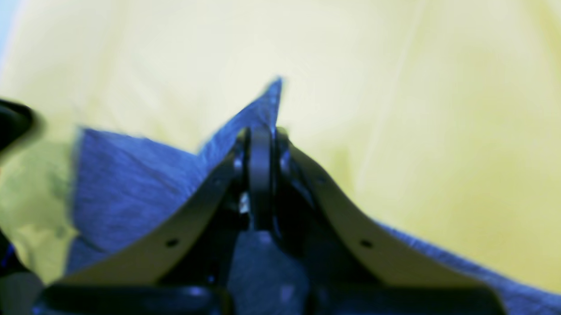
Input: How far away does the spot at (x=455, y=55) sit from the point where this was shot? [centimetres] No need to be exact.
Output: 12
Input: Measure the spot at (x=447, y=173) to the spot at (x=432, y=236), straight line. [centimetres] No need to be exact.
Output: 3
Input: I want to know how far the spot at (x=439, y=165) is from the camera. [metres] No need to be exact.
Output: 0.12
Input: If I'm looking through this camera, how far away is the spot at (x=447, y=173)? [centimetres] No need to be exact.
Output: 12
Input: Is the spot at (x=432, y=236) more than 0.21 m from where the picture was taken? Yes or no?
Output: no
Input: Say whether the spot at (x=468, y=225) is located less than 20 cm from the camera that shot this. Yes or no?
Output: yes
